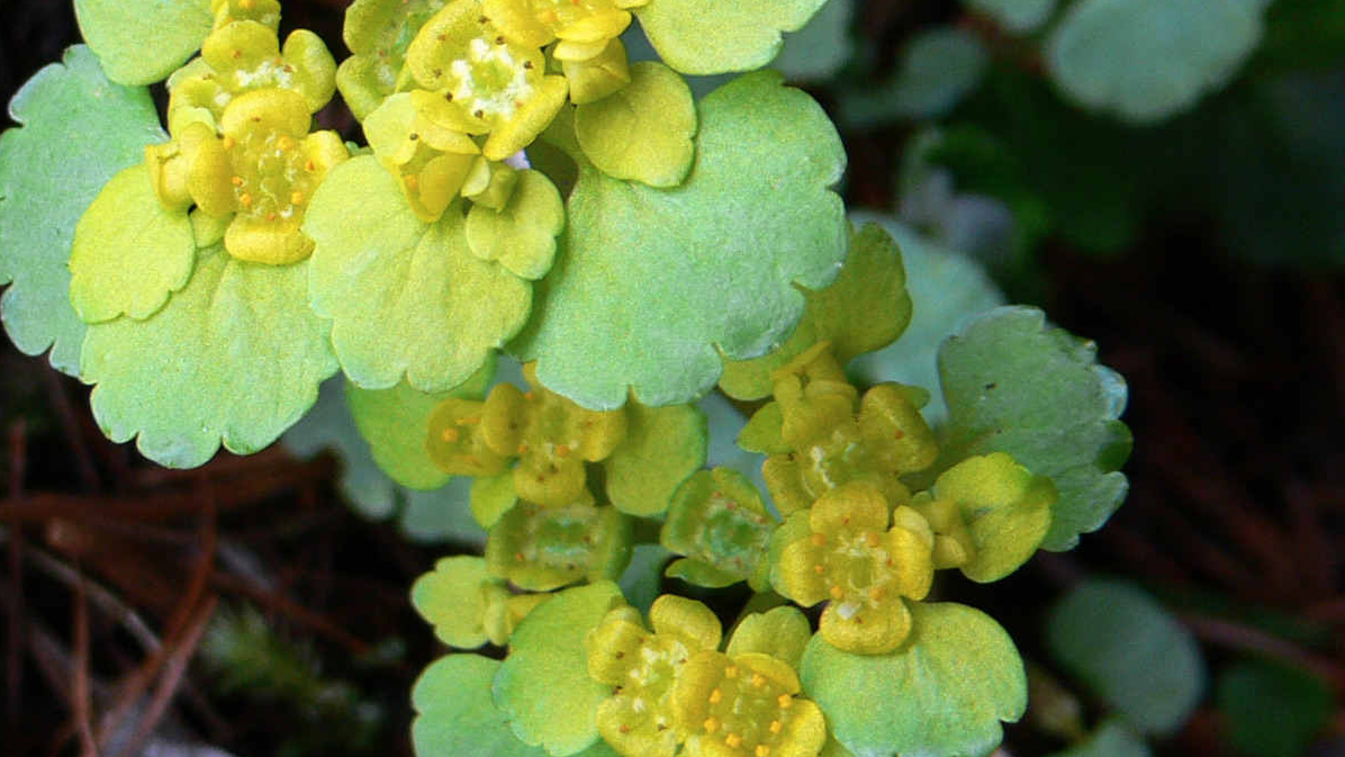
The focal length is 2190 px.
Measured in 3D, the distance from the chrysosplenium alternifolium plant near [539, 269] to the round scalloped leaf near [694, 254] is 6 mm.
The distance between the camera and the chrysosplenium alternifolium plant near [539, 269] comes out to 87 mm.
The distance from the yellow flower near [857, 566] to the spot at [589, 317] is 16 mm.
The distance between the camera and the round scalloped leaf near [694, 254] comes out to 87 mm.
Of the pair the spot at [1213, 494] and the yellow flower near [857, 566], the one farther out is the spot at [1213, 494].
